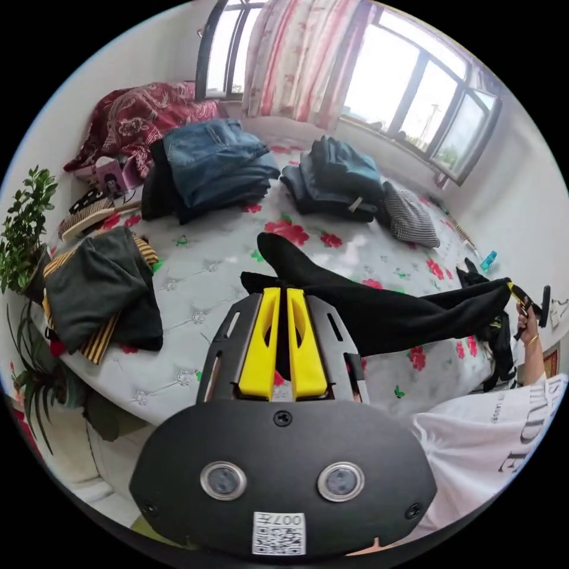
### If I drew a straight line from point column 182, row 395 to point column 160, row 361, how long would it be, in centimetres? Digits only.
8.2

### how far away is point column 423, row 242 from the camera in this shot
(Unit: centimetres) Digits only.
62.7

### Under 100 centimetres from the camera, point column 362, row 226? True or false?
True.

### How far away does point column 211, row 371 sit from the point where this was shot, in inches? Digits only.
2.5

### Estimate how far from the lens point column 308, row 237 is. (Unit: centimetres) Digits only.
50.8

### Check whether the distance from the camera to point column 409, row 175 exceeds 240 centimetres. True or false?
False.

